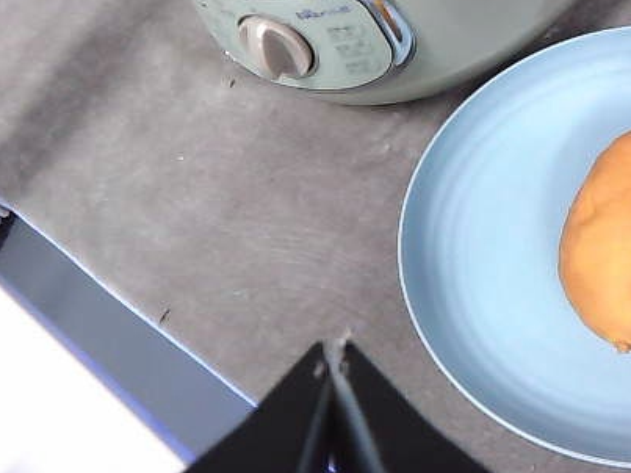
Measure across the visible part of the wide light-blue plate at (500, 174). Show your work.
Physical span ~ 19.8 cm
Opposite edges: (610, 30), (610, 462)
Span in pixels = 462 - 30 = 432 px
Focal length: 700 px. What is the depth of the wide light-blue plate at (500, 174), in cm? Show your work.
Distance = focal length * physical span / span in pixels = 700 * 19.8 / 432 = 32.1 cm
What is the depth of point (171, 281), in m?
0.42
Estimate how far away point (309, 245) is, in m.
0.39
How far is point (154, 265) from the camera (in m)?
0.43
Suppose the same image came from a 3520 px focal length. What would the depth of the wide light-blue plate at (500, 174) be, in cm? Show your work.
Distance = focal length * physical span / span in pixels = 3520 * 19.8 / 432 = 161.3 cm
